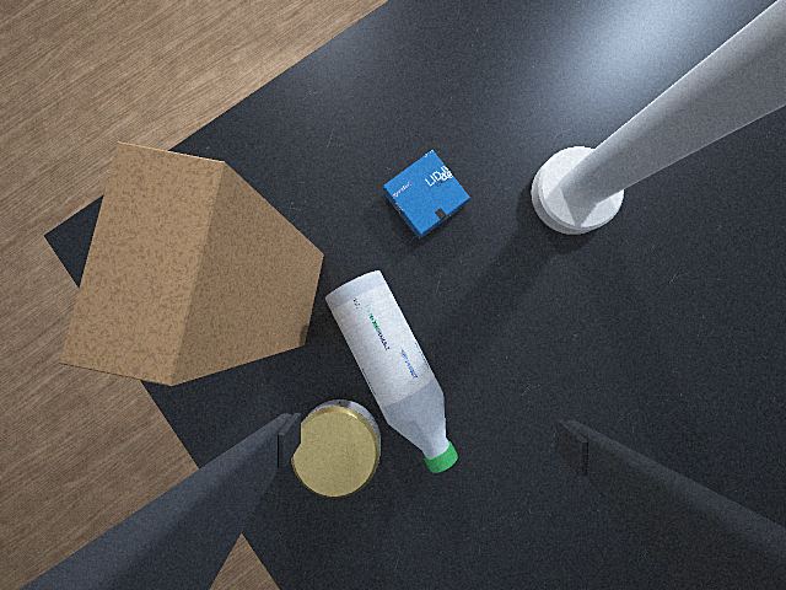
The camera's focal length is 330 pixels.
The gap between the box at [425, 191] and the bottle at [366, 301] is 6 cm.
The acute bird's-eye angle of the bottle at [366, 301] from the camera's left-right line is 63 deg.
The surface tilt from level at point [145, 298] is 0 deg.
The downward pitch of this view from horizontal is 86 deg.
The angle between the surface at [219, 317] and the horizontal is 90 deg.
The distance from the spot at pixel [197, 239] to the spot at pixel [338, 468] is 25 cm.
